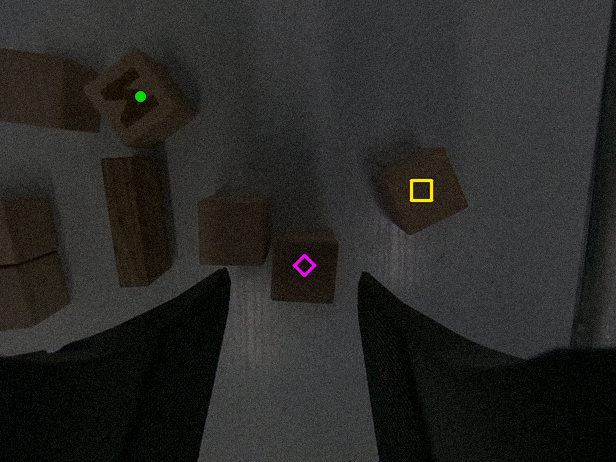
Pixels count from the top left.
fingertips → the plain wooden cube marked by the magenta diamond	2.5 centimeters.
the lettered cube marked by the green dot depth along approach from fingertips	6.3 centimeters.
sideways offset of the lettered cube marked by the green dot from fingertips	Left by 6.5 centimeters.
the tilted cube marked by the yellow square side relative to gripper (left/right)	Right.
